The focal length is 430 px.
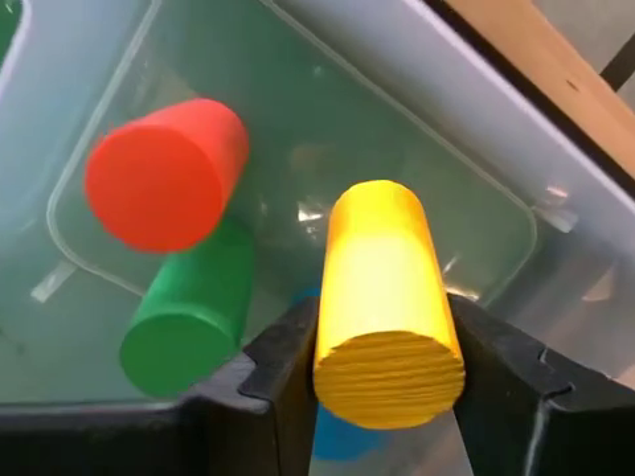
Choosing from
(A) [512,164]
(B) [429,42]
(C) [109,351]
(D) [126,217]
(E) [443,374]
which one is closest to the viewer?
(E) [443,374]

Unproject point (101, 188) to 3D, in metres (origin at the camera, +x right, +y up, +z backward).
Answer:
(-0.048, 0.011, -0.099)

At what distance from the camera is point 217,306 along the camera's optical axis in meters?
0.12

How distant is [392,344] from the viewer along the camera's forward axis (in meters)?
0.08

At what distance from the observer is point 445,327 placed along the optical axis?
0.08 metres

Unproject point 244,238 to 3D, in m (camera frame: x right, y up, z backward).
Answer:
(-0.027, 0.000, -0.167)

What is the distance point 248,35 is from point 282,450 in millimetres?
127

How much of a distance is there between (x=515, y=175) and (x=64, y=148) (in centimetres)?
16.8

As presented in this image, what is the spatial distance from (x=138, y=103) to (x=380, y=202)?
3.59 inches

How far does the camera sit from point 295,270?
0.591ft

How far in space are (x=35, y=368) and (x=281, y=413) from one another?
17.3 cm

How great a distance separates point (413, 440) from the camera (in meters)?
0.22

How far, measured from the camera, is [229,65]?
0.15 meters

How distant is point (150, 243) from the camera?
0.345 feet

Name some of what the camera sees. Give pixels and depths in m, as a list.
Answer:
- red cylinder (164, 172): 0.099 m
- yellow cylinder (384, 307): 0.081 m
- green cylinder (188, 311): 0.115 m

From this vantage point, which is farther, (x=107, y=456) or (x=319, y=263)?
(x=319, y=263)

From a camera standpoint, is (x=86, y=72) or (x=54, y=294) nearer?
(x=86, y=72)

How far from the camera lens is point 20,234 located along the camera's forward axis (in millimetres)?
167
